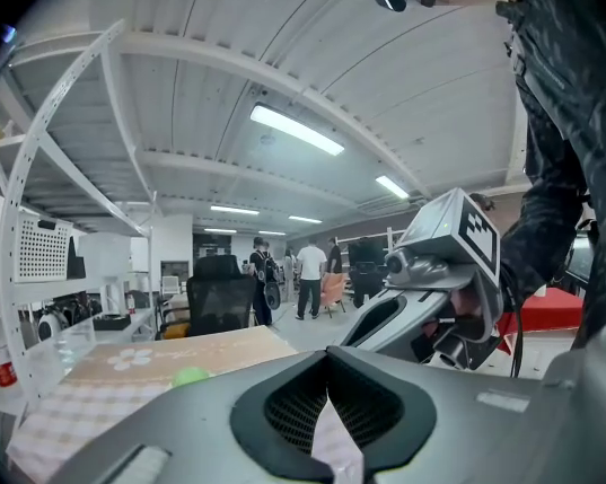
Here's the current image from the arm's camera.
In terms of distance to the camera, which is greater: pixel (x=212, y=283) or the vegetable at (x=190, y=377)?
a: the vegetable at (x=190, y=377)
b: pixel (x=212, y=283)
b

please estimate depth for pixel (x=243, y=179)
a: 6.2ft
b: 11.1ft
b

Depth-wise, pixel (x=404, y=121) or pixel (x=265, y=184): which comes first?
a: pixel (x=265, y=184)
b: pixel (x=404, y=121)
b

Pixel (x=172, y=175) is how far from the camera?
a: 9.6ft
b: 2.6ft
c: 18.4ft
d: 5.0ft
a

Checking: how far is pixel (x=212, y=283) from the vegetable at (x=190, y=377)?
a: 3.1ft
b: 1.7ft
a

